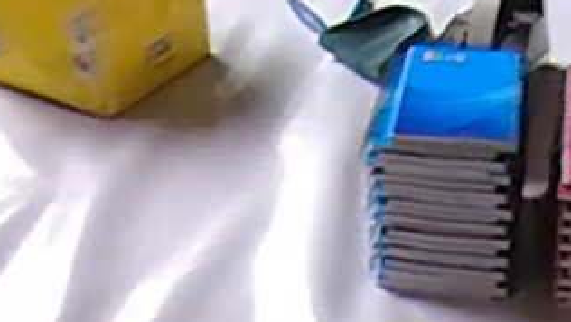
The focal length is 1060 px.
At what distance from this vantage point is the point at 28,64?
2.926ft

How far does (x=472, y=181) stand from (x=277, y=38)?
408mm

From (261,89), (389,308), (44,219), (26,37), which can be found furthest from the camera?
(261,89)

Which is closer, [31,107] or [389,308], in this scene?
[389,308]

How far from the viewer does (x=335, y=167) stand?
0.84 meters

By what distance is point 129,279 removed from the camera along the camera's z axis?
72.6 centimetres

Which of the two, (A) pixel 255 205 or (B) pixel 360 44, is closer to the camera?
(A) pixel 255 205

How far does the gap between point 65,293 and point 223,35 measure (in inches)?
16.29

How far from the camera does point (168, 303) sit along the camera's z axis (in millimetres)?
716

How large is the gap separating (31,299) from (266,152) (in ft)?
0.79

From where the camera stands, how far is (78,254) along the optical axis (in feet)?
2.47

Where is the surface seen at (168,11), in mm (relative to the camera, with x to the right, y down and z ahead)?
(-102, -131, 932)

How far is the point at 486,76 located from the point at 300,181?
0.18m

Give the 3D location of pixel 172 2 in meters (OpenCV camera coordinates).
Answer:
(-0.099, -0.139, 0.933)

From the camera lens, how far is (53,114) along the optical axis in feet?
3.06

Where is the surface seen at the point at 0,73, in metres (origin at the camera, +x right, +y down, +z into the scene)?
(-0.251, -0.077, 0.936)

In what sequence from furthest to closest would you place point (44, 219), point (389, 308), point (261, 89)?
point (261, 89) > point (44, 219) > point (389, 308)

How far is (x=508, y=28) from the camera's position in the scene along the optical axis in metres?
0.82

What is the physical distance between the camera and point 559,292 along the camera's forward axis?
695mm

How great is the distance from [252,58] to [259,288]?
1.136 ft

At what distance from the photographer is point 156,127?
901 millimetres

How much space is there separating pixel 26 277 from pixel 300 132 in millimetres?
270

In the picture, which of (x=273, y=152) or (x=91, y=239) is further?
(x=273, y=152)
